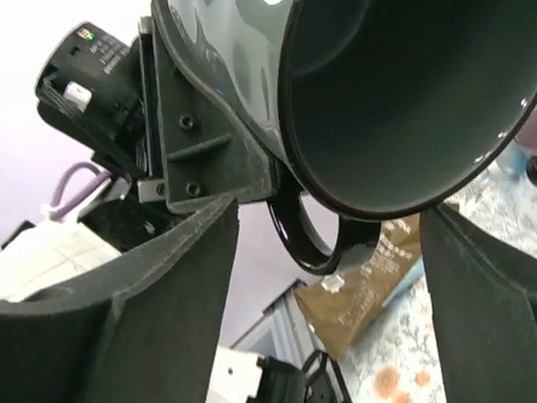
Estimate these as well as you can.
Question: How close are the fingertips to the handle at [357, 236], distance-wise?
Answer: Approximately 1.7 cm.

